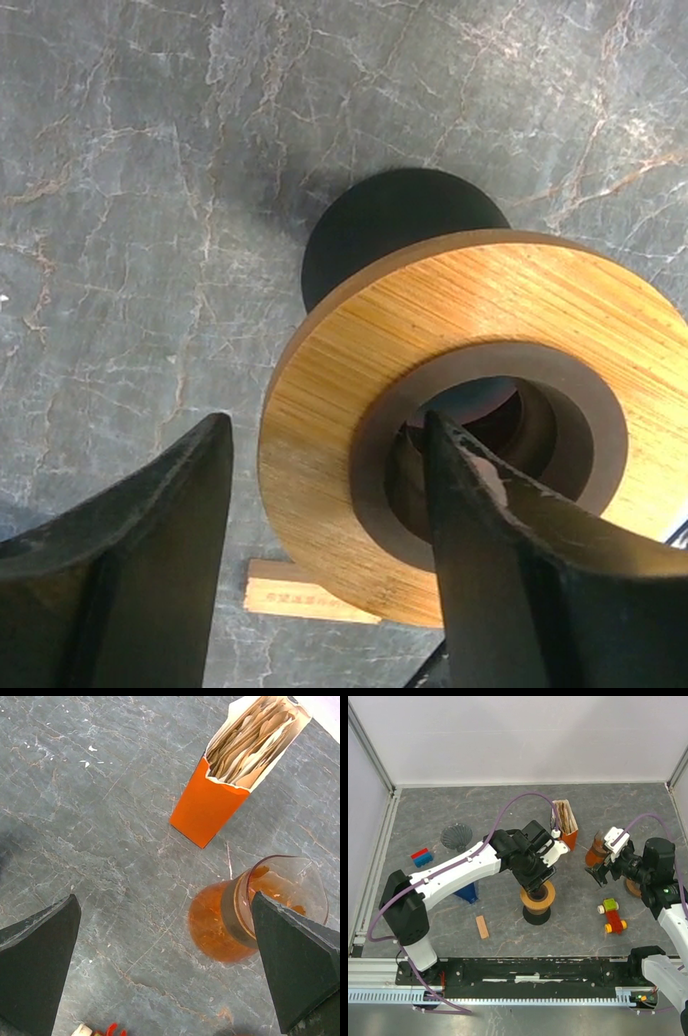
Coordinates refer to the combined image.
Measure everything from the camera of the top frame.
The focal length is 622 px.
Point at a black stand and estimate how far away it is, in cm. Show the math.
Position in the image: (390, 215)
Edge pixels: (303, 258), (474, 186)
Size in the image = √((474 − 303)² + (258 − 186)²) = 186 px
Physical size ≈ 7.4 cm
Distance from the camera = focal length × physical size ÷ size in the image = 622 × 7.4 ÷ 186 = 24.7 cm
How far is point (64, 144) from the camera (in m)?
0.238
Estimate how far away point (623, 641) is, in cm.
5.1
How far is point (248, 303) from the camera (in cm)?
26.9
